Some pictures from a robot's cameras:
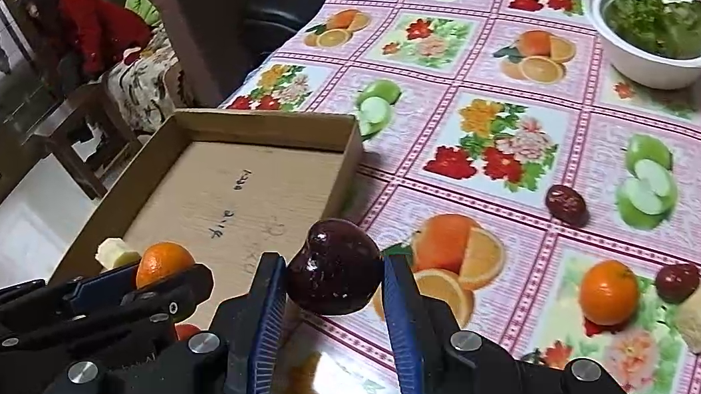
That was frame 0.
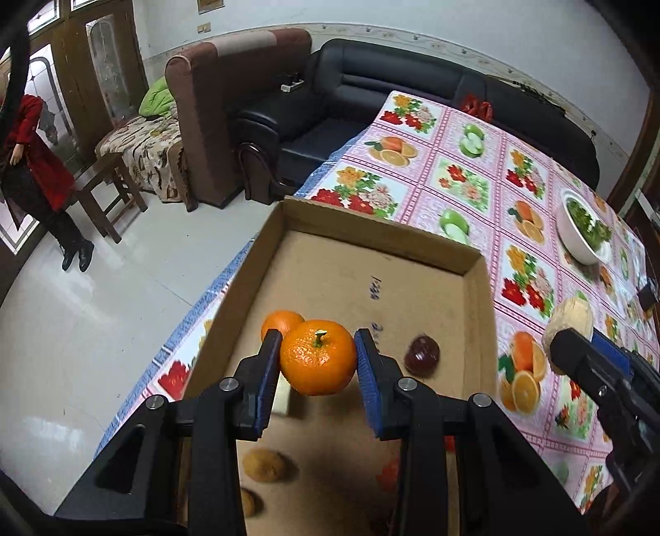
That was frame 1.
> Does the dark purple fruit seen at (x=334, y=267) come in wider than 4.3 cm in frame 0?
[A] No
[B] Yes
[A] No
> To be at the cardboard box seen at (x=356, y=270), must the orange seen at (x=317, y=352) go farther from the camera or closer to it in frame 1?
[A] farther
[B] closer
[A] farther
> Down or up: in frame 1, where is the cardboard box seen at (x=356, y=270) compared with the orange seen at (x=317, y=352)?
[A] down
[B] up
[B] up
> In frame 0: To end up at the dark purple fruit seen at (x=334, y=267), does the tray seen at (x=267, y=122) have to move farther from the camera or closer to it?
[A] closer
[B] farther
[A] closer
